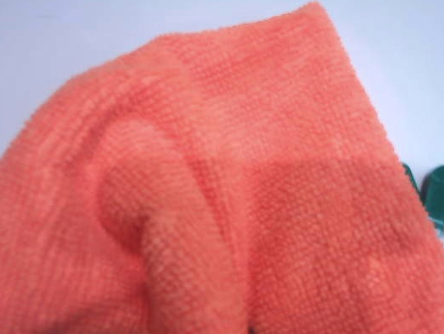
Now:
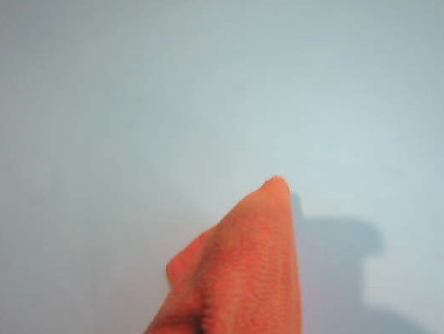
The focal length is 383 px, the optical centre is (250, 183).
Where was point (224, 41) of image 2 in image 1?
out of view
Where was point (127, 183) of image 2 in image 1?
out of view
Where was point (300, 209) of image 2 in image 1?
out of view
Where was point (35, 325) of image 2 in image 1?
out of view
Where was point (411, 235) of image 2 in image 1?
out of view
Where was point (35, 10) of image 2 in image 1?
out of view
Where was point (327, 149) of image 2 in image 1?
out of view
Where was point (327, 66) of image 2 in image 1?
out of view
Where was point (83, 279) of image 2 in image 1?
out of view
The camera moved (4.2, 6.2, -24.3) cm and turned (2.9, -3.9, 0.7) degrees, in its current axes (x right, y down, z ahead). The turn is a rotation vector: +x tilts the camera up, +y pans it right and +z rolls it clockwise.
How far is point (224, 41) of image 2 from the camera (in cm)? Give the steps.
In image 1: out of view, so can't triangulate
Estimated depth ≈ 38.8 cm
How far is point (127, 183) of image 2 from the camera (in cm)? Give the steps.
In image 1: out of view, so can't triangulate
Estimated depth ≈ 34.9 cm
